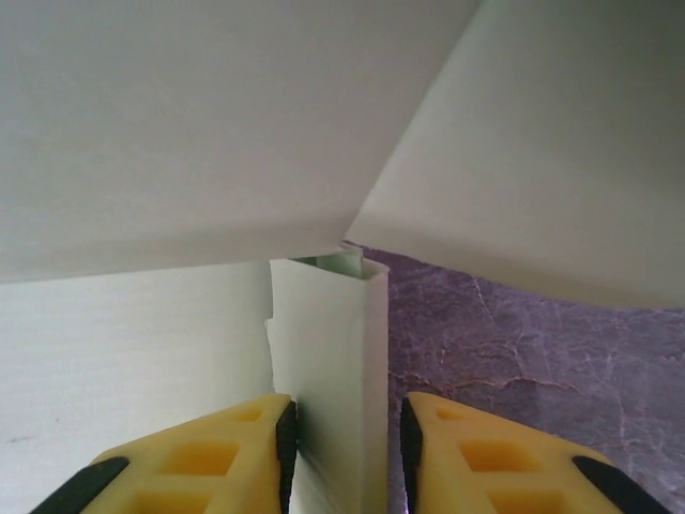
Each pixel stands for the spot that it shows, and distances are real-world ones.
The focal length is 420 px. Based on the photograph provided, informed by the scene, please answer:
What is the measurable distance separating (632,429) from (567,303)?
0.03 meters

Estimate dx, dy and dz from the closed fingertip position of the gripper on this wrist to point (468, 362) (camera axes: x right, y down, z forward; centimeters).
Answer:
(3.1, -0.7, 1.4)

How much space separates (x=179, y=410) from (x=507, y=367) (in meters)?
0.08

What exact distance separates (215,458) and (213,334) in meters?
0.04

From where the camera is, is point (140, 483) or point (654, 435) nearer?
point (140, 483)

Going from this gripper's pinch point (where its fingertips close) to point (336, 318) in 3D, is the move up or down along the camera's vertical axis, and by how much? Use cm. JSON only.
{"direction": "up", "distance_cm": 2.4}

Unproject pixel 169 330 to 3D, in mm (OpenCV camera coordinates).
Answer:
(-41, 18, 97)

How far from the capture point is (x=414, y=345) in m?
0.11

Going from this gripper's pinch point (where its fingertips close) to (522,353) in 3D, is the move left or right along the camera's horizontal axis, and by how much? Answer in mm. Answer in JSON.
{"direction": "right", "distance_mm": 44}

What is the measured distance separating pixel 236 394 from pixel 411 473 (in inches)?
1.93

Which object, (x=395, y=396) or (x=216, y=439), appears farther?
(x=395, y=396)

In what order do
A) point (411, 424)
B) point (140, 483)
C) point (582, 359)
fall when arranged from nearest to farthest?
point (140, 483) < point (411, 424) < point (582, 359)

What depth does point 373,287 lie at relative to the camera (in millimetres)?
65

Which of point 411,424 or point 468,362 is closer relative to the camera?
point 411,424

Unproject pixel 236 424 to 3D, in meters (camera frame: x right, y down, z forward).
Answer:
(-0.020, 0.030, 0.074)

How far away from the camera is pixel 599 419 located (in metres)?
0.10

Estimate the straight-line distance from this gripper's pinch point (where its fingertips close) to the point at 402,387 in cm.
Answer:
2.3

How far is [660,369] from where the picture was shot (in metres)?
0.10

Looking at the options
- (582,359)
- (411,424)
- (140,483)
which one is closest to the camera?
(140,483)

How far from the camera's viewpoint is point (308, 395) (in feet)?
0.29

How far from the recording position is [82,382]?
9.3 centimetres

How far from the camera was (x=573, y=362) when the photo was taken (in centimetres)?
10.2

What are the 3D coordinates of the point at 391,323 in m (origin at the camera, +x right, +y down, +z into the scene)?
(0.012, 0.019, 0.111)

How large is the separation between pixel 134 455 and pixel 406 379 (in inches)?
2.66

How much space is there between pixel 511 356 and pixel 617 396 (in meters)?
0.03

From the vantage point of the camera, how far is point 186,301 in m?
0.10

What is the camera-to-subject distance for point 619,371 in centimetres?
10.0
